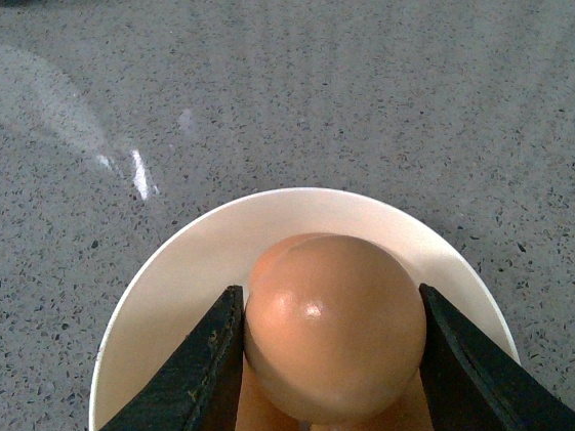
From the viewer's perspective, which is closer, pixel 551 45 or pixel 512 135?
pixel 512 135

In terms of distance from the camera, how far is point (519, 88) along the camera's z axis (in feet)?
0.808

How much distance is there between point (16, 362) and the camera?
0.160 m

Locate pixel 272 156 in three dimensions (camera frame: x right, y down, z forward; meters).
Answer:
(-0.008, -0.032, 0.219)

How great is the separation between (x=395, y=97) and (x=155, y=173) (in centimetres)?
14.6

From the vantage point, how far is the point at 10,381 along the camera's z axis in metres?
0.156

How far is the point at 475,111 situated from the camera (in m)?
0.236

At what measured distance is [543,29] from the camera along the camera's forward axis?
0.284m

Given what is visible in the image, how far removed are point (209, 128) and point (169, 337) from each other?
134 mm

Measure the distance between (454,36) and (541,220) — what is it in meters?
0.157

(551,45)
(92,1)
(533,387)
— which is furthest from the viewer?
(92,1)

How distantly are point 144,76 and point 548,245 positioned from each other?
0.251m

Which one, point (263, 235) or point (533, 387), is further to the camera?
point (263, 235)

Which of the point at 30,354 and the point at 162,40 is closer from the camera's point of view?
the point at 30,354

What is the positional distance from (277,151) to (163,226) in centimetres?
7.2

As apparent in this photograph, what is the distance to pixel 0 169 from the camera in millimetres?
221

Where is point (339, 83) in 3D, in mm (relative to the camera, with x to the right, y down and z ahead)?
(33, -83, 254)

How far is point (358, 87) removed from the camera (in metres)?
0.252

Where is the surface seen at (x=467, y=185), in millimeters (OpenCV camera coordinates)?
(90, -15, 203)

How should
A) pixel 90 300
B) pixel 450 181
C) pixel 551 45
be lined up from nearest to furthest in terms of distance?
pixel 90 300 → pixel 450 181 → pixel 551 45

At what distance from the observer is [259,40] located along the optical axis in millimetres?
285

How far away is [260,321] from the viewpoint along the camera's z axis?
0.085 m

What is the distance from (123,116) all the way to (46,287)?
0.111 meters
